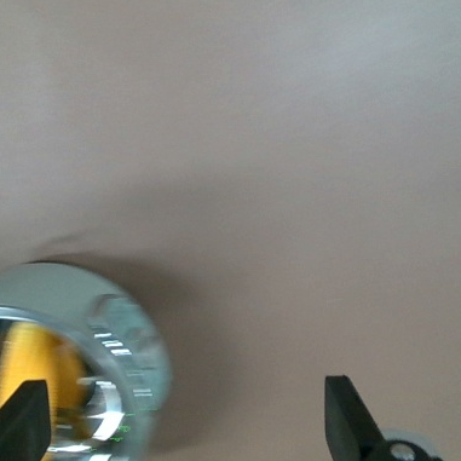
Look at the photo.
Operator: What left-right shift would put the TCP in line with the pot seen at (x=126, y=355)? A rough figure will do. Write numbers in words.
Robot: seven centimetres to the left
